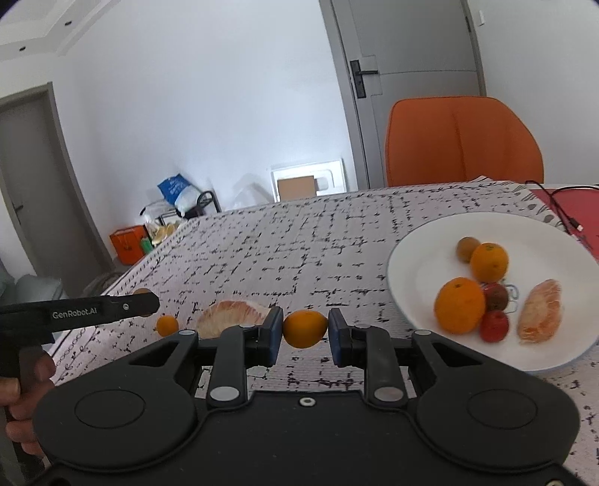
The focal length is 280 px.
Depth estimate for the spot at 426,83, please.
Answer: 128.6 cm
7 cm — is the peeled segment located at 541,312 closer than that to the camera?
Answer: no
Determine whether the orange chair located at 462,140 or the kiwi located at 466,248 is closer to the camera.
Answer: the kiwi
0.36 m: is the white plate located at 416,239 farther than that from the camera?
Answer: no
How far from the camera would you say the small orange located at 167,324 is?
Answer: 24.9 cm
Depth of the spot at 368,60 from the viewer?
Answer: 128.5 cm
